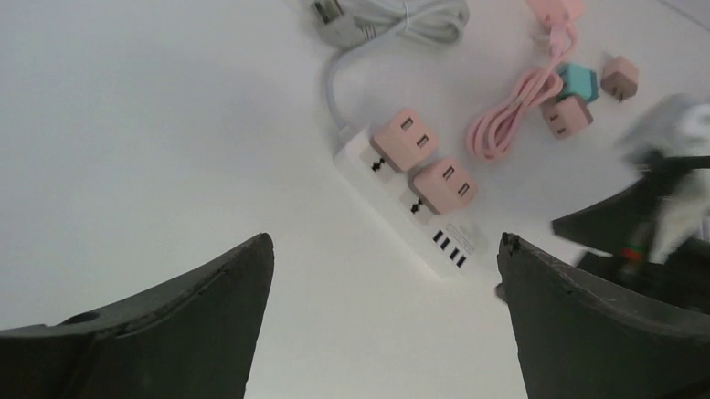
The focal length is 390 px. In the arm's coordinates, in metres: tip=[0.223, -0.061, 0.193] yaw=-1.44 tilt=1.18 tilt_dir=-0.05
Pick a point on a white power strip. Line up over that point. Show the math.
White power strip: at (407, 190)
Going straight down, the gripper lands at: (295, 272)
Error right in the picture ~ 0.087 m
Error up in the picture ~ 0.069 m
Picture right, in the arm's axes = (cos(yaw), sin(yaw)) = (cos(-1.44), sin(-1.44)) = (0.130, -0.991)
Picture up, in the arm's axes = (-sin(yaw), cos(yaw)) = (0.991, 0.130)
Move = error right * picture right + error up * picture up = 0.087 * (0.130, -0.991) + 0.069 * (0.991, 0.130) = (0.080, -0.077) m
Goal = tip + move = (0.223, -0.061) + (0.080, -0.077) = (0.303, -0.138) m
Distance to move = sqrt(0.080**2 + (-0.077)**2) = 0.111 m
Lined up before the move (within 0.02 m)? 0.111 >= 0.02, so no
